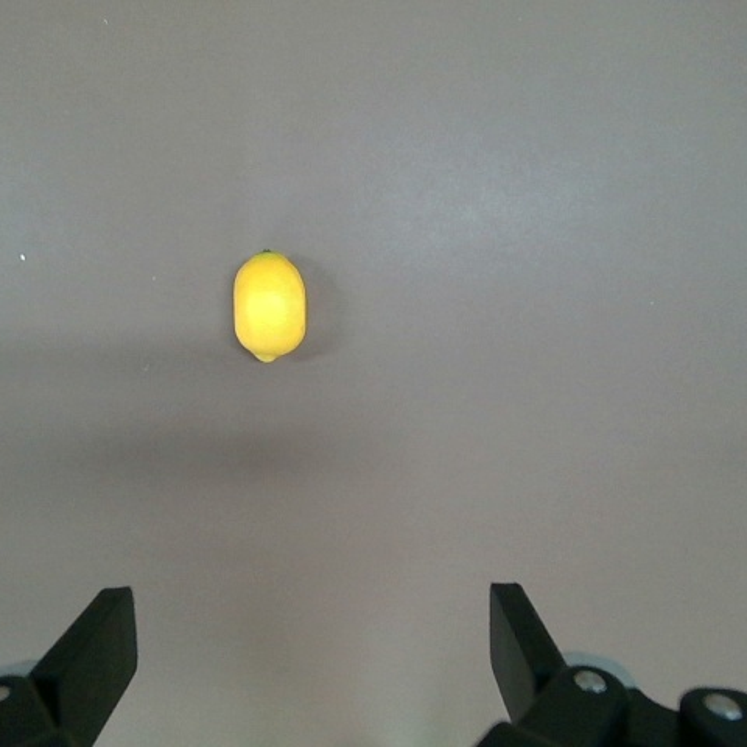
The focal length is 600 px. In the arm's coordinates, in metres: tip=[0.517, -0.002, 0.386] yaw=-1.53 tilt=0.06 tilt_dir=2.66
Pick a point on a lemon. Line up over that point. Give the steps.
Lemon: at (271, 296)
Going straight down, the gripper lands at: (348, 370)
Error right in the image ≈ -0.058 m
Error up in the image ≈ 0.069 m
Image right, in the arm's axes = (cos(yaw), sin(yaw)) = (cos(-1.53), sin(-1.53)) = (0.041, -0.999)
Image up, in the arm's axes = (-sin(yaw), cos(yaw)) = (0.999, 0.041)
Move = error right × image right + error up × image up = -0.058 × (0.041, -0.999) + 0.069 × (0.999, 0.041) = (0.067, 0.061) m
Target = tip + move = (0.517, -0.002) + (0.067, 0.061) = (0.584, 0.059) m
Length of the move = √(0.067² + 0.061²) = 0.091 m
Lined up already (within 0.02 m)? 0.091 ≥ 0.02, so no
